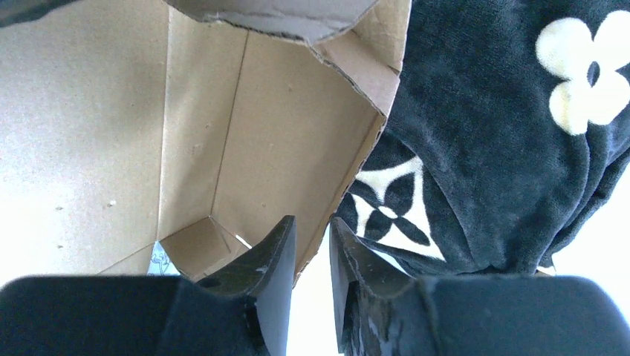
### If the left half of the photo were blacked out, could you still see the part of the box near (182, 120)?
No

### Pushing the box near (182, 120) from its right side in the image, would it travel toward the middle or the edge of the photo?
The edge

